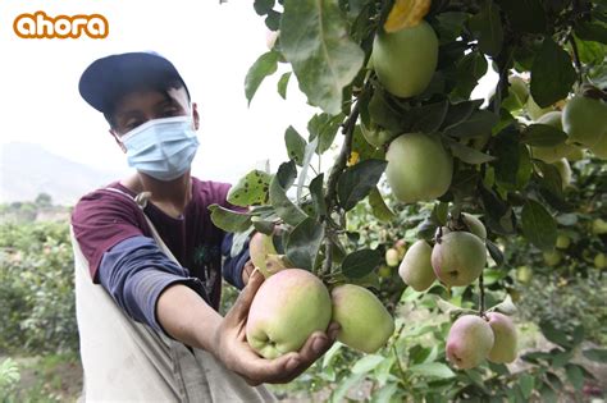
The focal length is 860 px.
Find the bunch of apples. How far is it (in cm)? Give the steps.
Location: (461, 270)
Endpoints: (438, 230), (492, 361)
Apparent size = √((492 - 438)² + (361 - 230)²) = 142 px
Physical size ≈ 17.4 cm
Distance from the camera = focal length · physical size / apparent size = 860 · 17.4 / 142 = 105.4 cm
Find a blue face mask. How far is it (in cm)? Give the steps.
Location: (161, 147)
Endpoints: (127, 154), (197, 140)
Apparent size = √((197 - 127)² + (154 - 140)²) = 71 px
Physical size ≈ 13.3 cm
Distance from the camera = focal length · physical size / apparent size = 860 · 13.3 / 71 = 161.1 cm
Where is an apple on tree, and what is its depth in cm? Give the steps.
Location: (287, 312)
Endpoints: (254, 348), (318, 278)
Apparent size = √((318 - 254)² + (348 - 278)²) = 95 px
Physical size ≈ 9.7 cm
Distance from the camera = focal length · physical size / apparent size = 860 · 9.7 / 95 = 87.8 cm
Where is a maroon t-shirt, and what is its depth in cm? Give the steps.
Location: (176, 233)
Endpoints: (72, 216), (222, 239)
Apparent size = √((222 - 72)² + (239 - 216)²) = 152 px
Physical size ≈ 26.5 cm
Distance from the camera = focal length · physical size / apparent size = 860 · 26.5 / 152 = 149.9 cm
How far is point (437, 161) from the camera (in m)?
0.900
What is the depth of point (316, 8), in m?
0.813
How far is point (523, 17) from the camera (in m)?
0.903
